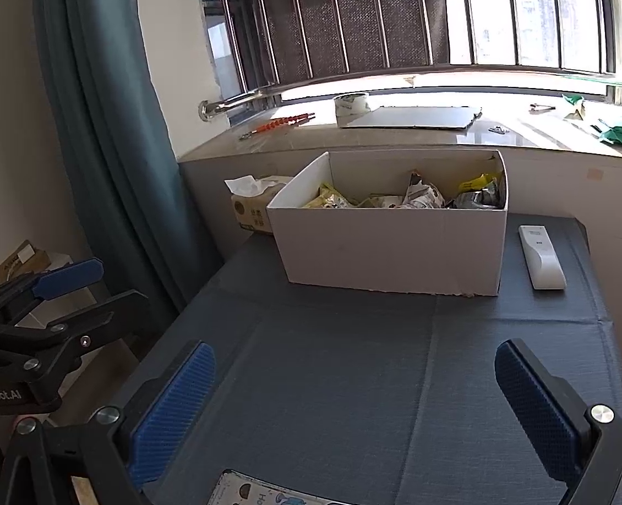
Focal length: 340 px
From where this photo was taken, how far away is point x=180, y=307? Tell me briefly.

34.9 inches, roughly.

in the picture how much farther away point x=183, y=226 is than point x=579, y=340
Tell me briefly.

About 20.2 inches further away.

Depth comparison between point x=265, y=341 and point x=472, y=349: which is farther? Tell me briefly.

Point x=265, y=341 is deeper.

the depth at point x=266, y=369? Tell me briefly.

About 14.1 inches from the camera.

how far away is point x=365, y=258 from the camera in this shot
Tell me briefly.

It's 15.9 inches away.

